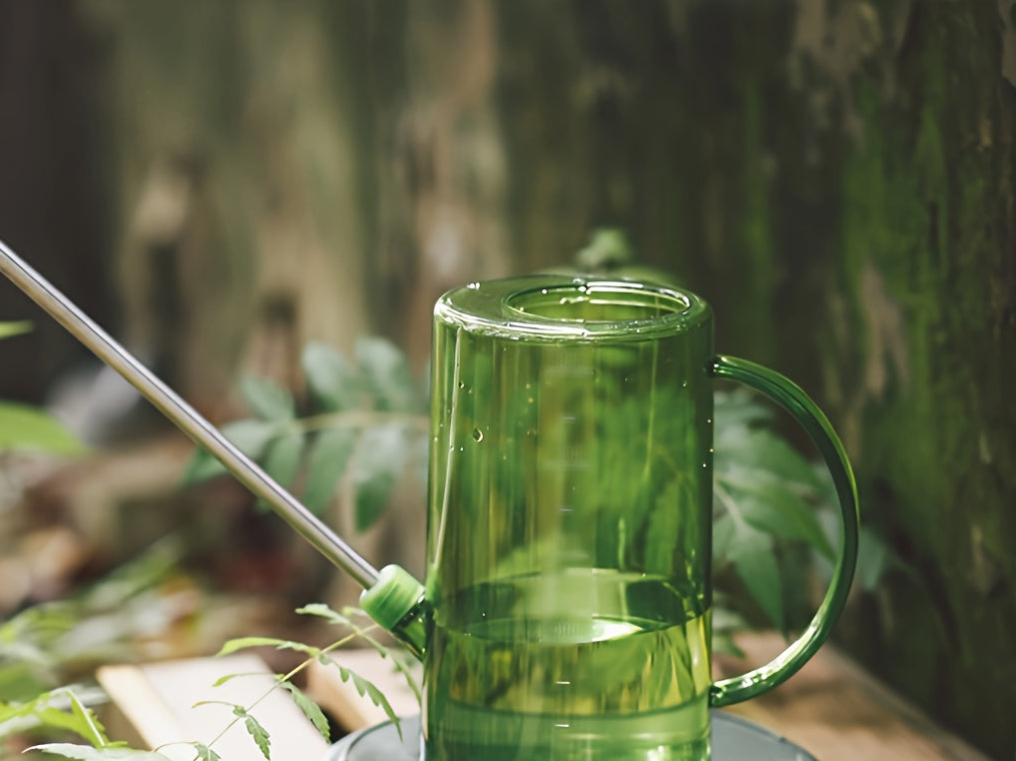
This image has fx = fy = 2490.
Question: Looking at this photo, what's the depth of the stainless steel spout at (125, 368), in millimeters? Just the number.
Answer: 864

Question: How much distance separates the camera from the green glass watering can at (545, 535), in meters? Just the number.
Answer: 0.847

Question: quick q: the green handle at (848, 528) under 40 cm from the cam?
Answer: no

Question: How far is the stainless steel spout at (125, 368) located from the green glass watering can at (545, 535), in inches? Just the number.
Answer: 6.2

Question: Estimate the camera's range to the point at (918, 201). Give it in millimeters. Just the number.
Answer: 1049

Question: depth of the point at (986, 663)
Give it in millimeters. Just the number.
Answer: 1036

